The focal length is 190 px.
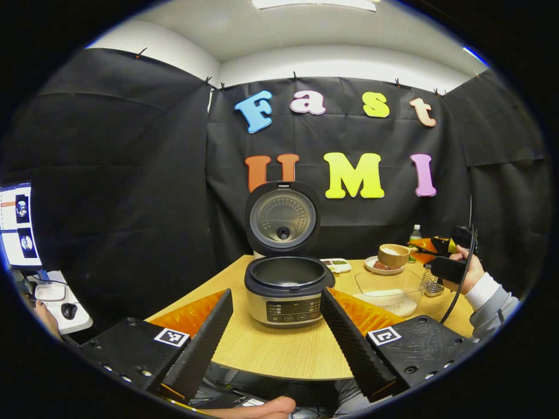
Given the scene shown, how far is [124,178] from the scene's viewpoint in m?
0.611

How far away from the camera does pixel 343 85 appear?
938 millimetres

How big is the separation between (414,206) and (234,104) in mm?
1381

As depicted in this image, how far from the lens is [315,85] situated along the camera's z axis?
3.214ft

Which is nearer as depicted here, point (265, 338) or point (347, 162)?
point (265, 338)

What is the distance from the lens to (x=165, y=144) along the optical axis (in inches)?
30.85

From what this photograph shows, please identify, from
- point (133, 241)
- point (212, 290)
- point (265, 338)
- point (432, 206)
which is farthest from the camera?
point (432, 206)

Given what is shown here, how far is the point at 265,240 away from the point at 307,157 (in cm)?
67.9

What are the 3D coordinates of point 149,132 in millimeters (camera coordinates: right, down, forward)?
(-658, -446, 688)

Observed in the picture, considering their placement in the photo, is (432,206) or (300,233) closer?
(300,233)

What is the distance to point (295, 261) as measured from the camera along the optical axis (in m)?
0.491

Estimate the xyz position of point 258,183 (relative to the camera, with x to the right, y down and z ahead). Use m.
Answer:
(-0.118, -0.172, 1.042)

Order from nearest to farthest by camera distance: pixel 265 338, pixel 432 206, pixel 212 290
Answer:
1. pixel 265 338
2. pixel 212 290
3. pixel 432 206

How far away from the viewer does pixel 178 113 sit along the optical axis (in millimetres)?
816

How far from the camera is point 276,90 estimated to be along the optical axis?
3.368 feet

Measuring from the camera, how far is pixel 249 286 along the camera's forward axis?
0.378 meters

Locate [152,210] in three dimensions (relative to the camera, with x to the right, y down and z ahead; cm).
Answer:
(-61.7, 0.6, 74.9)

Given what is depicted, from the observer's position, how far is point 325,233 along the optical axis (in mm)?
977

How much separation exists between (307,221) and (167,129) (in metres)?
0.906

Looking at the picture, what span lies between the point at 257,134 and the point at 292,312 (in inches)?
41.96

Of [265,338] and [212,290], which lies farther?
[212,290]

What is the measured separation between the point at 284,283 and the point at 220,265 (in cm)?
81.0

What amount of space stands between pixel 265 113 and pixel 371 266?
114.9 cm
